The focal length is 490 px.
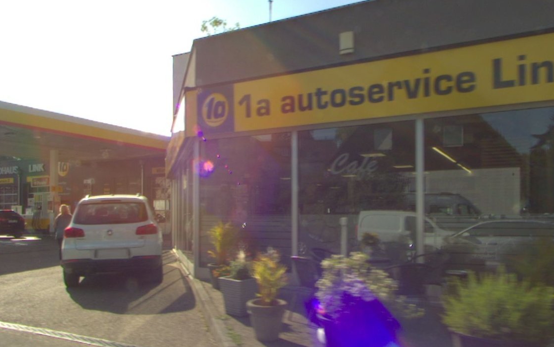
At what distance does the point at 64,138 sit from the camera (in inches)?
909

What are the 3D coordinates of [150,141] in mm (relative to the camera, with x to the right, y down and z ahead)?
(-6816, -1632, 25949)

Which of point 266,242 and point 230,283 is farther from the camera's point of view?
point 266,242

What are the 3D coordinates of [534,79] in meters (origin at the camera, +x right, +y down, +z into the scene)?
(3.14, -1.09, 6.20)

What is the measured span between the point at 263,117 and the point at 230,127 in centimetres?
61

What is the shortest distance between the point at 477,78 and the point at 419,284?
2843 mm

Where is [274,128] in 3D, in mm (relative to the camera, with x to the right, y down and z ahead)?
(-46, -685, 7848)

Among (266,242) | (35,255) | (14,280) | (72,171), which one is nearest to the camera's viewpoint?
(266,242)

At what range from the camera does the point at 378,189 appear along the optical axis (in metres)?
20.7

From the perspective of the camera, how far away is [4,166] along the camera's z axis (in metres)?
35.9

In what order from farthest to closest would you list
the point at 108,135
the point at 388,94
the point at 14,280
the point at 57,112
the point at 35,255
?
the point at 108,135, the point at 57,112, the point at 35,255, the point at 14,280, the point at 388,94

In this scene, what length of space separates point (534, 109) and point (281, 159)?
8.39 m

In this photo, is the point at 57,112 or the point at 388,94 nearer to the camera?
the point at 388,94

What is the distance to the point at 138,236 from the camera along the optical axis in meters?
8.53

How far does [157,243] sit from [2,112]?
13.5 m

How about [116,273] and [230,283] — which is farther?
[116,273]

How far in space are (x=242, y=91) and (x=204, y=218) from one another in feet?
9.08

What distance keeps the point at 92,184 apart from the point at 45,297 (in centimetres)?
2518

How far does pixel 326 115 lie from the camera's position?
7.44 m

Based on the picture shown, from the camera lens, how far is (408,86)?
6.89m

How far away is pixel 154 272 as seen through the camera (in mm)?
8923

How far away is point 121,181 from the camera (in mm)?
30509

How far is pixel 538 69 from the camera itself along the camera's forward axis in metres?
6.19
